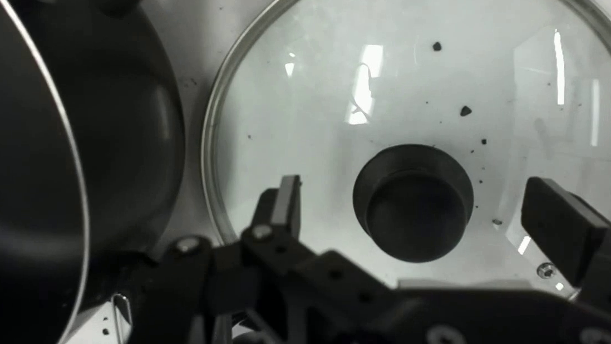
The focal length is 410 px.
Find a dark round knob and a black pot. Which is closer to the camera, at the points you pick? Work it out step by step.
Dark round knob: at (413, 192), depth ≈ 19.7 cm
Black pot: at (81, 126), depth ≈ 16.1 cm
Compare the depths: 16.1 < 19.7
Answer: black pot
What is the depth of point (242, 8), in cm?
22.9
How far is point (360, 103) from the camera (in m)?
0.234
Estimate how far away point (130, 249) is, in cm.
21.1
